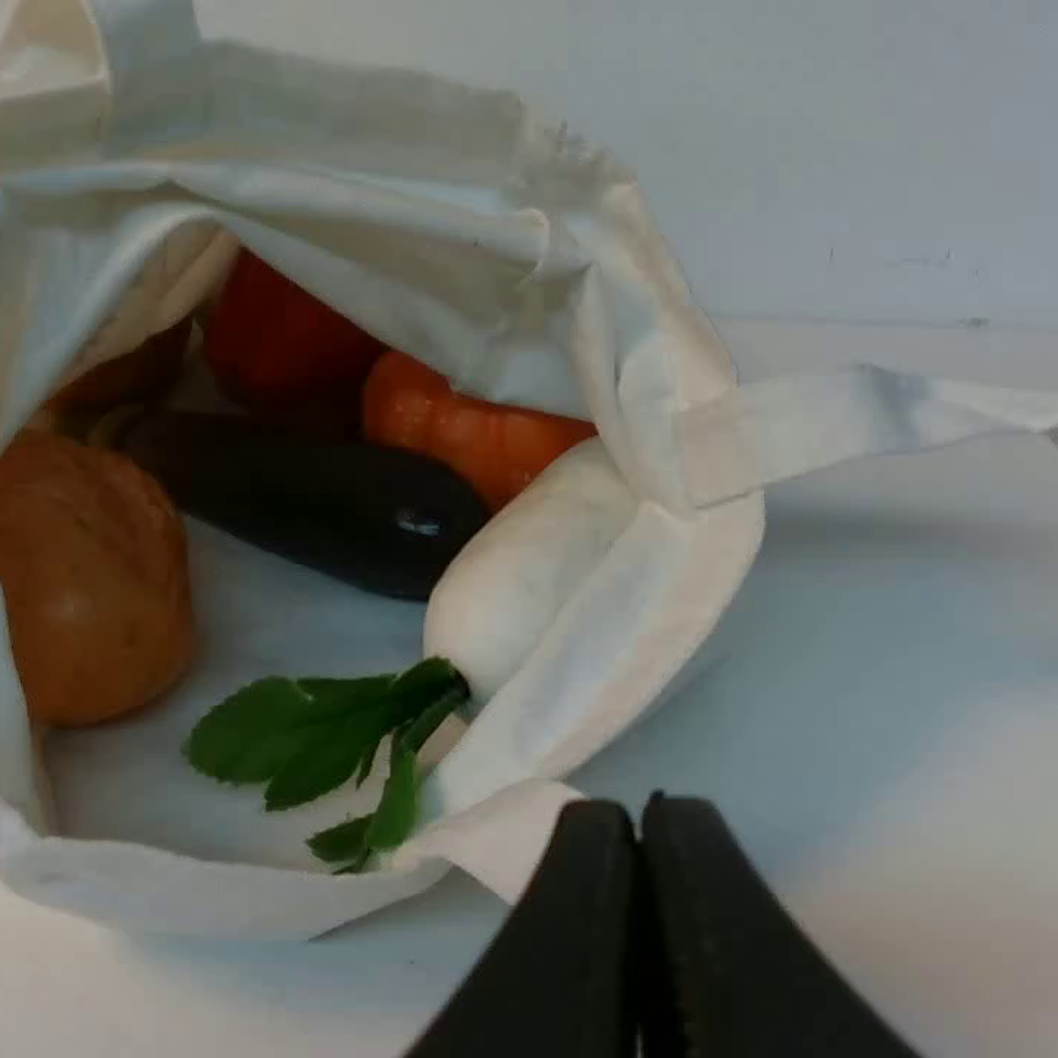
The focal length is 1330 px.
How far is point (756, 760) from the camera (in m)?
0.346
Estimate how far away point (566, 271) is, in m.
0.344
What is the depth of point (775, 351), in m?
0.552
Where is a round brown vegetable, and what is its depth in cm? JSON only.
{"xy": [74, 516], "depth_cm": 32.6}
